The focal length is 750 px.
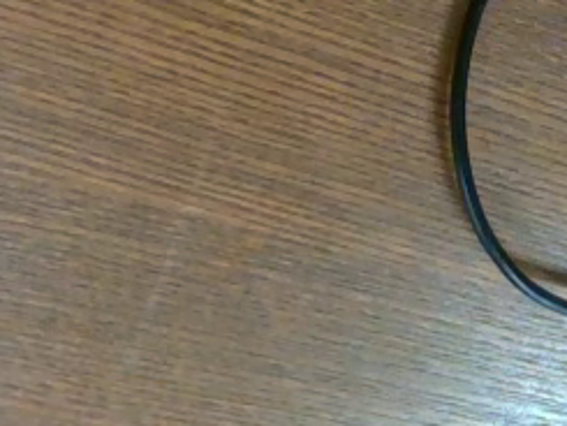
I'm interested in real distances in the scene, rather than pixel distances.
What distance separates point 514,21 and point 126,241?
3.85 inches

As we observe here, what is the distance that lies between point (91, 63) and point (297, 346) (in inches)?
3.09

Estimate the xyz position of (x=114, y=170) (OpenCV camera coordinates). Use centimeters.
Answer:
(-3.6, -0.9, 16.4)

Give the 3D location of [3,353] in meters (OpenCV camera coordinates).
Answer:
(-0.063, 0.032, 0.173)

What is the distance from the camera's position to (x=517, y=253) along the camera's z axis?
0.574ft

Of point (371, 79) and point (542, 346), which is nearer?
point (371, 79)

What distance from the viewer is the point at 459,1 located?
0.158m

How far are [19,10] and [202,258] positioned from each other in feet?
0.211

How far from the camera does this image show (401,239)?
172 millimetres

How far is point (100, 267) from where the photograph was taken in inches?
6.67

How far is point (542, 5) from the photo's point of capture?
0.160 meters

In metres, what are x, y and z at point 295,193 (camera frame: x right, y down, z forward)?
(0.003, -0.004, 0.168)

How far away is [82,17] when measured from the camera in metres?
0.155

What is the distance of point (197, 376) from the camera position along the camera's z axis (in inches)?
7.02

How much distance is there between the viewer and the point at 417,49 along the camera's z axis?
16.0 cm

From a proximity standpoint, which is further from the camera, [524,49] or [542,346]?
[542,346]

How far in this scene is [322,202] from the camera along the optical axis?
0.169 meters

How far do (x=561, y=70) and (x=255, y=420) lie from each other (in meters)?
0.108

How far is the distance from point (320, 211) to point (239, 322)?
0.032 m

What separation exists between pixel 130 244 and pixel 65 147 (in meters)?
0.025
